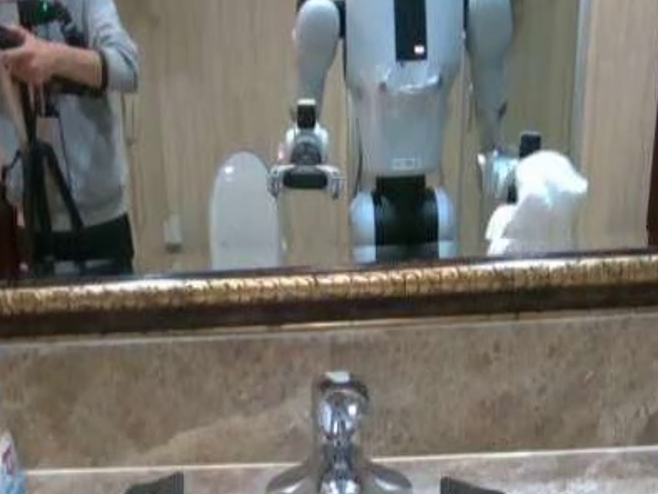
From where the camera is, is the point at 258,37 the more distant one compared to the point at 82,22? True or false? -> True.
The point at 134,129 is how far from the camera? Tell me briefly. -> Roughly 2.50 metres from the viewpoint.
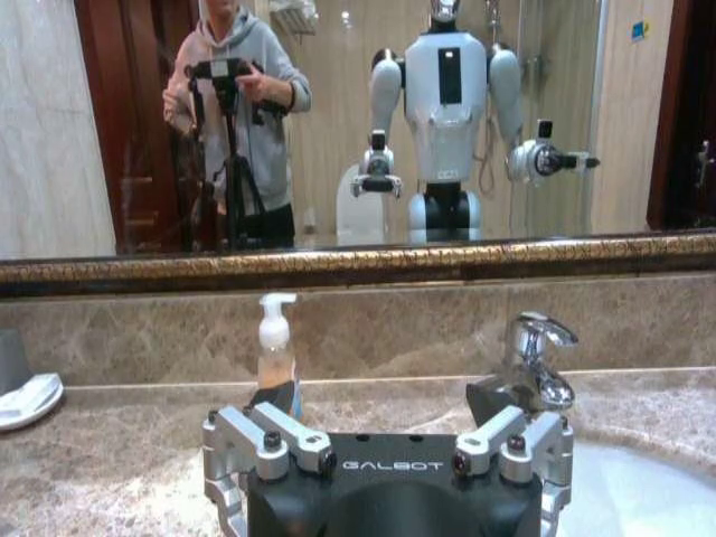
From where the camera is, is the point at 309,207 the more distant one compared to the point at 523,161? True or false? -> True.
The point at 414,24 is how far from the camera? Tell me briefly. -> Roughly 2.46 metres from the viewpoint.
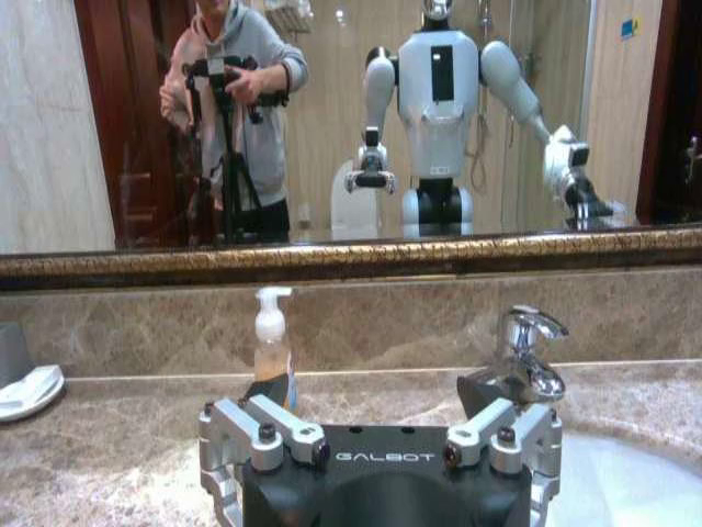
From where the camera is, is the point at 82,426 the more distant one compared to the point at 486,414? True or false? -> True.
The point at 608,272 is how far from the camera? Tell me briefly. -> Roughly 0.55 metres from the viewpoint.
